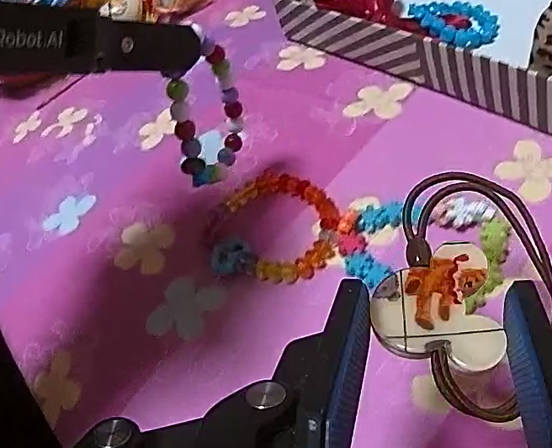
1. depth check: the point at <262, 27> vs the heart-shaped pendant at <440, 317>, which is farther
the point at <262, 27>
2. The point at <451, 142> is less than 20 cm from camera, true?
nope
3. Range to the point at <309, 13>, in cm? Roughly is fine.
33 cm
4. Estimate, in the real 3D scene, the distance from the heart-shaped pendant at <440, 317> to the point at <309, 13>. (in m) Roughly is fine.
0.27 m
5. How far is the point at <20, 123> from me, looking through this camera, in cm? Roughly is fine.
46 cm
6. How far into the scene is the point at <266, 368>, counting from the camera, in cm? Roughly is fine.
21 cm
